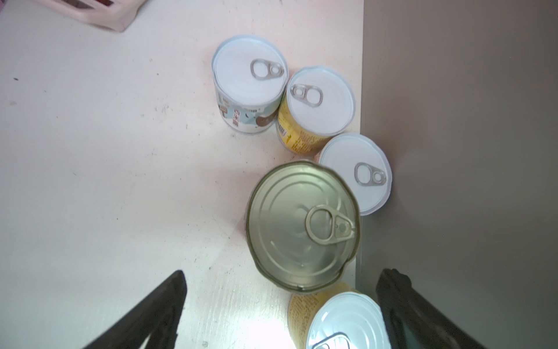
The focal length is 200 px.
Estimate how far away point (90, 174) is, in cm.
19.9
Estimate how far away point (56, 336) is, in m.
0.167
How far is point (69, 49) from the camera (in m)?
0.223
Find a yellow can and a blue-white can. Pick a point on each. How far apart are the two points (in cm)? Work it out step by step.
Yellow can: at (318, 104), depth ≈ 19.7 cm
Blue-white can: at (248, 64), depth ≈ 19.2 cm
Offset across the image ≈ 7.8 cm
Depth offset = 19.7 - 19.2 = 0.5 cm
Straight-line distance = √(offset across the image² + depth offset²) = √(7.8² + 0.5²) = 7.8 cm
